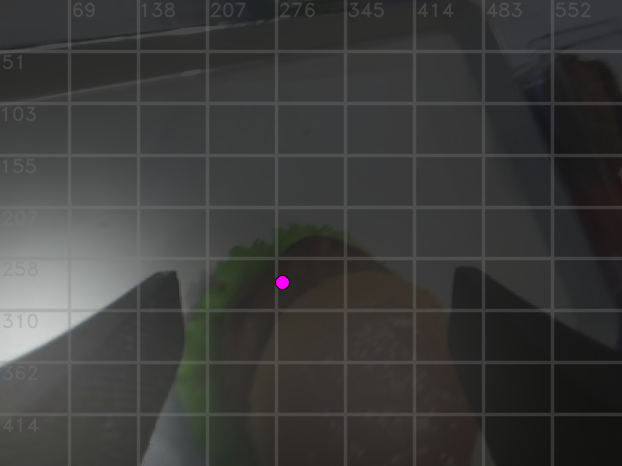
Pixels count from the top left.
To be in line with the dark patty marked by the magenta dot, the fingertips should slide 0.5 in to the left.
